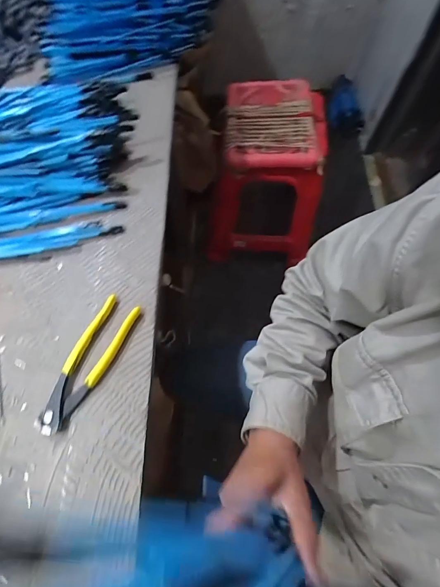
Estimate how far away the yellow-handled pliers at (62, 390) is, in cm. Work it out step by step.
Edges: (134, 307), (48, 436)
Physical size across the line of sight ≈ 18.1 cm
Size in pixels = √((134 - 48)² + (436 - 307)²) = 155 px
Focal length ≈ 330 px
Depth = focal length · physical size / size in pixels = 330 · 18.1 / 155 = 38.5 cm
